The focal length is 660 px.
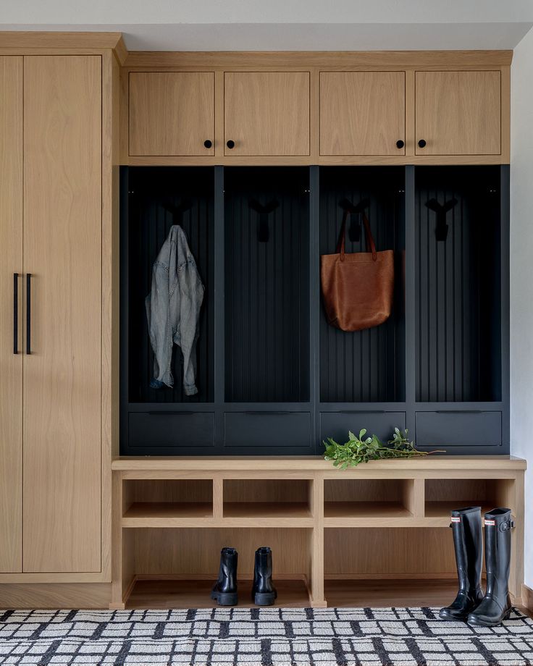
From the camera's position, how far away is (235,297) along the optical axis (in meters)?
3.46

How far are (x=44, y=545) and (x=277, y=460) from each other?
1.07 meters

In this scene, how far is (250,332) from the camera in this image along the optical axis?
346 centimetres

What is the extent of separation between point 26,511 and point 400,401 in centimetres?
178

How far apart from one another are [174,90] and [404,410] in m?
1.87

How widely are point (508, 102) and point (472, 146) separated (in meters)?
0.27

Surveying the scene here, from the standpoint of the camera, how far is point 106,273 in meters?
2.89

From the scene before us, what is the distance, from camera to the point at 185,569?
10.7 ft

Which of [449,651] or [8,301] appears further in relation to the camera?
[8,301]

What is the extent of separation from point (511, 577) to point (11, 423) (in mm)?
2310

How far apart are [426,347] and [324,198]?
0.95 meters

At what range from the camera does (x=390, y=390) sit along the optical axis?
11.1 ft

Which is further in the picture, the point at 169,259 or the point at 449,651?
the point at 169,259

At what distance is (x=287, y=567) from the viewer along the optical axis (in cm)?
327

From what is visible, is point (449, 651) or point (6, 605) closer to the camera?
point (449, 651)

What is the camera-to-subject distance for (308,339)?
10.3 feet

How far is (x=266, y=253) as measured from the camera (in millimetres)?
3475

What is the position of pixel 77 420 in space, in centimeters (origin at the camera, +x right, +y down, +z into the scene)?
(-83, 38, 288)

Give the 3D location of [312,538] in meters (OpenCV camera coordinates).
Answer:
(0.21, 0.92, 2.94)

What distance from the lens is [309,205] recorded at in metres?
3.17

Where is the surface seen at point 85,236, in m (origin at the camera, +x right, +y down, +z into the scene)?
(-0.79, -0.42, 2.89)
